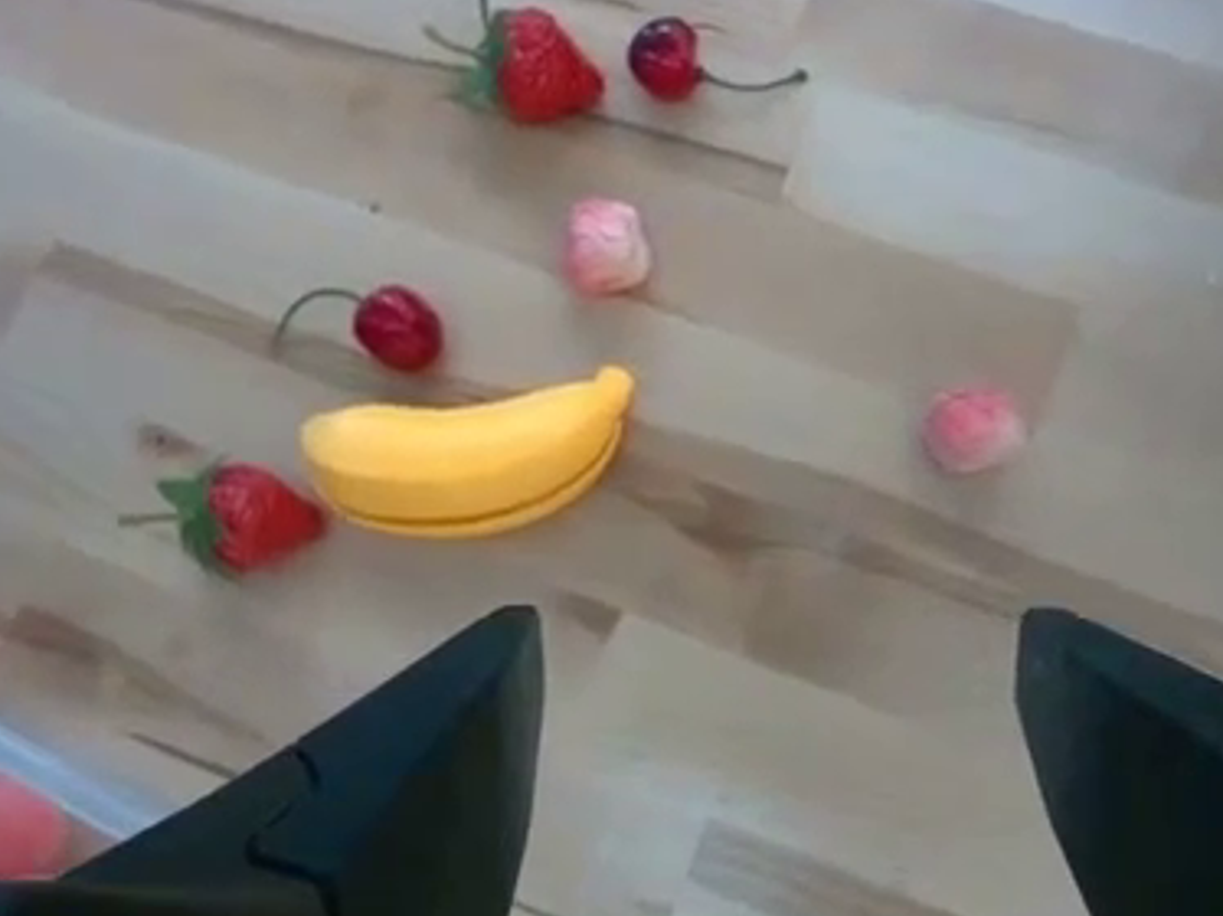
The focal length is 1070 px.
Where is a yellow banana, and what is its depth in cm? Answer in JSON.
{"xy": [469, 449], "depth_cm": 29.2}
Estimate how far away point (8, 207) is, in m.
0.352
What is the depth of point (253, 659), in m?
0.315
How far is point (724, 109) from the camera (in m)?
0.337
